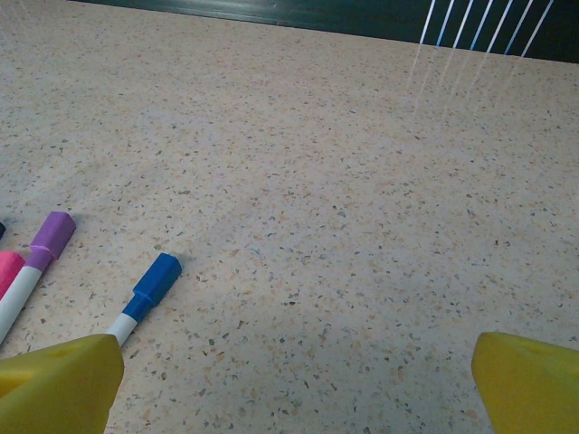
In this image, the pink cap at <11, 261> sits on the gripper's left.
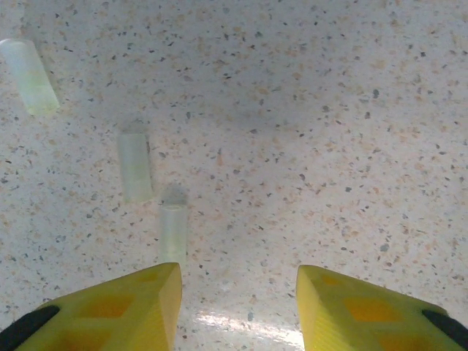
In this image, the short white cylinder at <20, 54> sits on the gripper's left.
